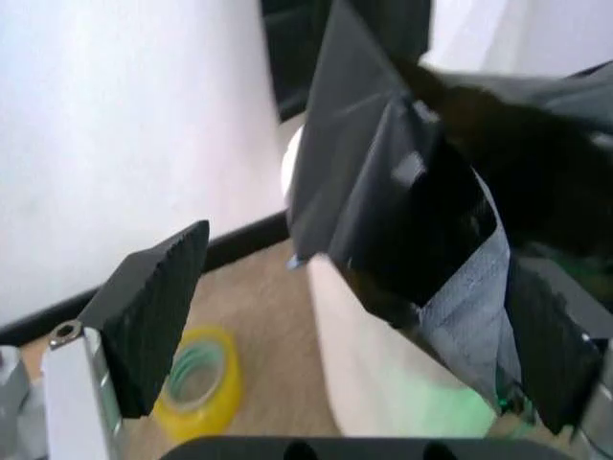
> For this image, determine the depth of the surface at (x=251, y=75). (Unit: cm)
about 49.0 cm
> If I drew a straight line from the surface at (x=177, y=415) to the surface at (x=283, y=394), how long would it be? (Unit: cm)
about 14.1 cm
> Checking: how far is the surface at (x=68, y=265) from my camera right now? (Unit: cm)
about 50.1 cm
